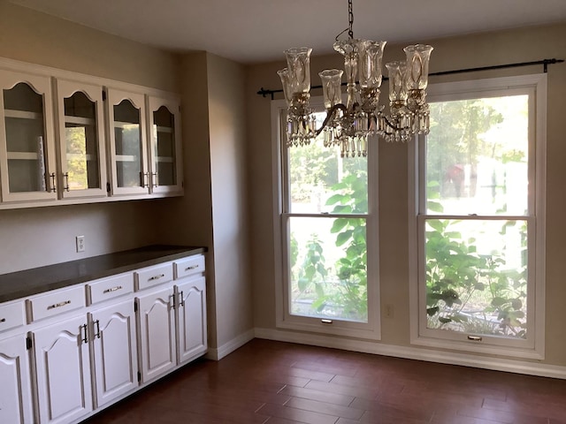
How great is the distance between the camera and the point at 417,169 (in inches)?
151

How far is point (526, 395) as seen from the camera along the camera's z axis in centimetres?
328

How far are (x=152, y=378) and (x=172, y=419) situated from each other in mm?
465

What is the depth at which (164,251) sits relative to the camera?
3.79 metres

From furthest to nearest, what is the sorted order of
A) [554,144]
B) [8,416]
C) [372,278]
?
1. [372,278]
2. [554,144]
3. [8,416]

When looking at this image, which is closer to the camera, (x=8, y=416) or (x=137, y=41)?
(x=8, y=416)

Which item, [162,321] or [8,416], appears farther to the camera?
[162,321]

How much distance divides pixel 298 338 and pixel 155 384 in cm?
134

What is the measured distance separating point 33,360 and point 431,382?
2.52 meters

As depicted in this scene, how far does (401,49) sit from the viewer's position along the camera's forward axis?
3779 mm

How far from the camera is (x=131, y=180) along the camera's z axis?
356 cm

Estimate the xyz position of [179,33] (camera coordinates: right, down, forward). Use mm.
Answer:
(-698, -1203, 3398)

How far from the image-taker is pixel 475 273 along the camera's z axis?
148 inches

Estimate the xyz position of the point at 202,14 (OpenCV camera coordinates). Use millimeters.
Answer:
(-483, -1181, 3021)

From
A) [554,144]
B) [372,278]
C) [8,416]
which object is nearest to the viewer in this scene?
[8,416]

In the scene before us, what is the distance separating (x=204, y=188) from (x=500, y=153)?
221 cm

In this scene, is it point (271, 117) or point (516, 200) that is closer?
point (516, 200)

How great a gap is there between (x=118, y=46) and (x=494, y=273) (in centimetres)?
312

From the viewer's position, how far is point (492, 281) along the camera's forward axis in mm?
3711

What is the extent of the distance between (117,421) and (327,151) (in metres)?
2.52

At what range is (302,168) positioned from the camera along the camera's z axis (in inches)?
170

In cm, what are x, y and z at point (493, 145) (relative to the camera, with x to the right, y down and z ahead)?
(151, -48, 364)

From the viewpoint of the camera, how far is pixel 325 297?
434 centimetres
